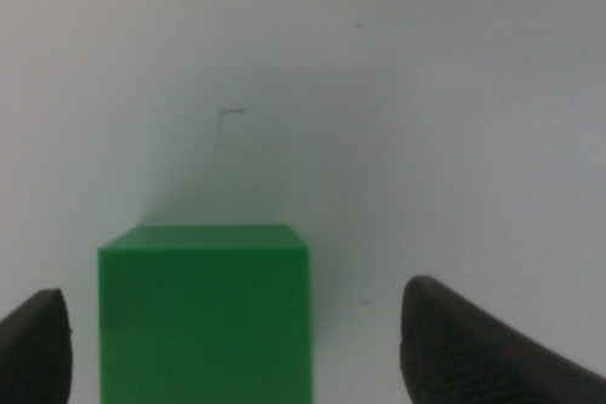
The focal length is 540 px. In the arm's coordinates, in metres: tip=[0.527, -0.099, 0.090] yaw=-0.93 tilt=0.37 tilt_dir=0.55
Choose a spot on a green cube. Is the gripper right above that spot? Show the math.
Green cube: at (203, 310)
Going straight down, the gripper lands at: (236, 310)
Offset right in the picture ≈ -0.008 m
Offset up in the picture ≈ 0.001 m
Picture right, in the arm's axes = (cos(yaw), sin(yaw)) = (cos(-0.93), sin(-0.93)) = (0.598, -0.802)
Picture up, in the arm's axes = (-sin(yaw), cos(yaw)) = (0.802, 0.598)
Move = offset right · picture right + offset up · picture up = -0.008 · (0.598, -0.802) + 0.001 · (0.802, 0.598) = (-0.004, 0.007) m
Target = tip + move = (0.527, -0.099) + (-0.004, 0.007) = (0.523, -0.092) m
Distance to move = √((-0.004)² + 0.007²) = 0.008 m
Lined up (within 0.02 m)? 0.008 < 0.02, so yes
